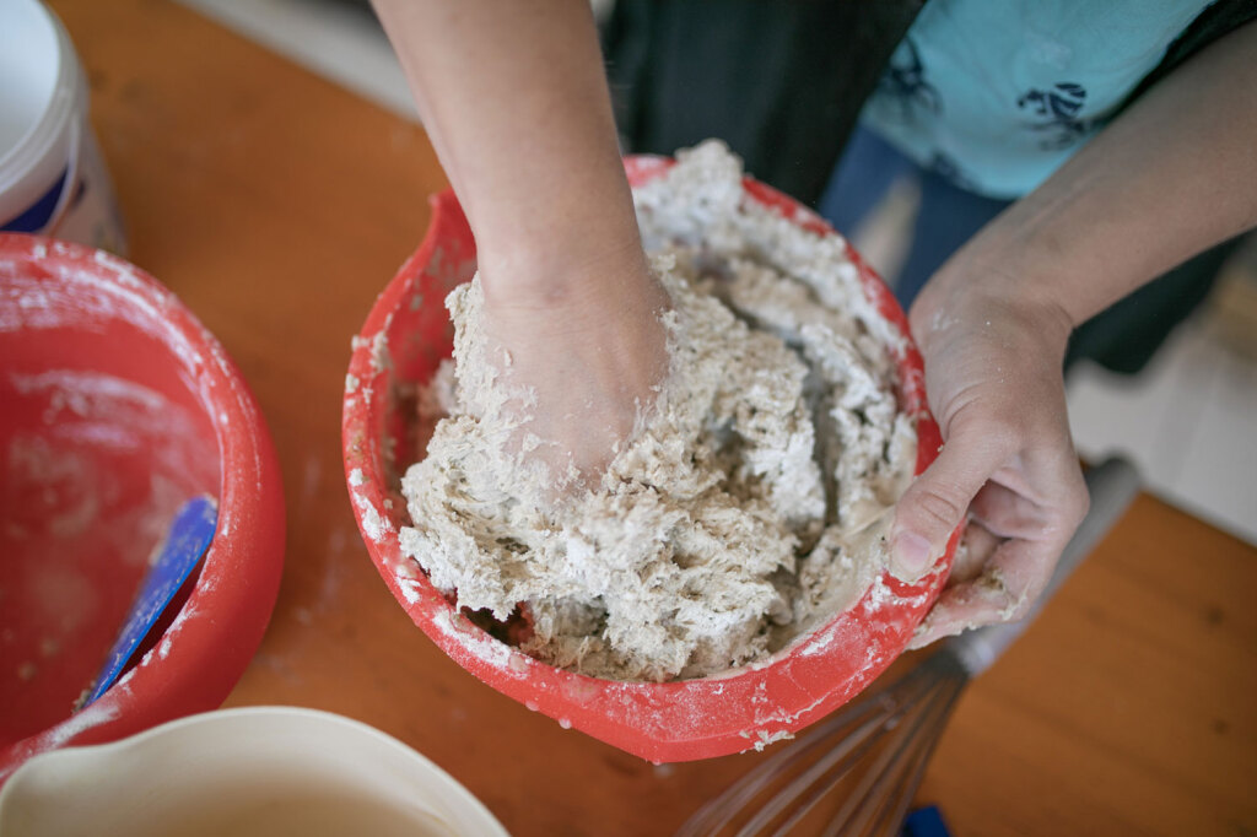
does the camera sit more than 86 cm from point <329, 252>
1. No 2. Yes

1

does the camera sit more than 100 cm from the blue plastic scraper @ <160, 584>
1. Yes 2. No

2

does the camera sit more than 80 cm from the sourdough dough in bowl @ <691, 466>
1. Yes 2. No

2

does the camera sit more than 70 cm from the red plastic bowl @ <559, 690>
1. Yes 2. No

2

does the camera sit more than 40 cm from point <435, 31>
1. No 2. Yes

1

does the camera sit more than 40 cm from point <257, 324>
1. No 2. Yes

2

